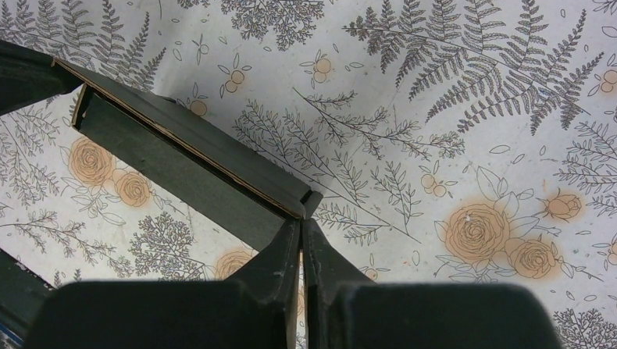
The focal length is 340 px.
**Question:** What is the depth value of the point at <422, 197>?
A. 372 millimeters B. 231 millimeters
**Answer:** B. 231 millimeters

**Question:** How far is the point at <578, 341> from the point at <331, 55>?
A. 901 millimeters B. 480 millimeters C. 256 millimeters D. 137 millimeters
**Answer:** C. 256 millimeters

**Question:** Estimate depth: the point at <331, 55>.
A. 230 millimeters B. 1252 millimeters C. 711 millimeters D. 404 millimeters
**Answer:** A. 230 millimeters

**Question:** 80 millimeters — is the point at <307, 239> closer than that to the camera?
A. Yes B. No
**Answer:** B. No

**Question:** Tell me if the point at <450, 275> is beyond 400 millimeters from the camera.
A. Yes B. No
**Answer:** B. No

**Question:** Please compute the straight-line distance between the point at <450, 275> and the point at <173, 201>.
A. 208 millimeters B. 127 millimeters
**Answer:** A. 208 millimeters

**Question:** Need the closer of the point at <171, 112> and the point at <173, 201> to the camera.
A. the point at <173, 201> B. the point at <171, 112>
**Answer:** B. the point at <171, 112>

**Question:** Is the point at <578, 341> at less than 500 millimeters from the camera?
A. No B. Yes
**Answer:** B. Yes

